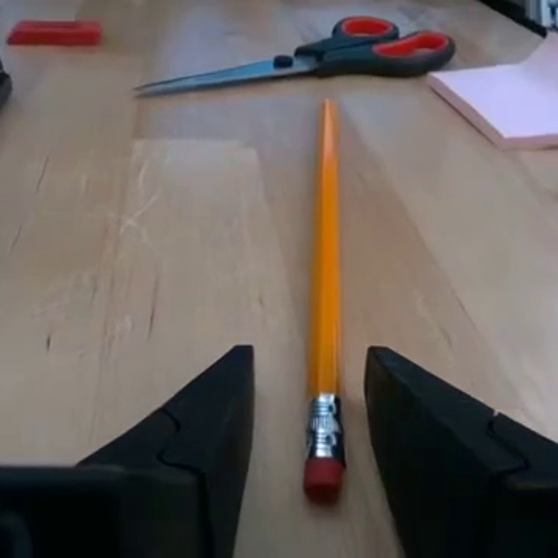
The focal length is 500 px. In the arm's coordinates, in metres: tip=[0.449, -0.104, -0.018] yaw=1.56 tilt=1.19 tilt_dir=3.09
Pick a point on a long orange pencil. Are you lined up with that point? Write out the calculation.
Long orange pencil: pixel (326, 436)
Going straight down, the gripper lands at: (291, 402)
Offset right in the image ≈ 0.005 m
Offset up in the image ≈ -0.013 m
Image right, in the arm's axes = (cos(yaw), sin(yaw)) = (cos(1.56), sin(1.56)) = (0.011, 1.000)
Image up, in the arm's axes = (-sin(yaw), cos(yaw)) = (-1.000, 0.011)
Move = offset right × image right + offset up × image up = 0.005 × (0.011, 1.000) + (-0.013) × (-1.000, 0.011) = (0.013, 0.005) m
Target = tip + move = (0.449, -0.104) + (0.013, 0.005) = (0.462, -0.099) m
Distance to move = √(0.013² + 0.005²) = 0.014 m
Lined up (within 0.02 m)? 0.014 < 0.02, so yes
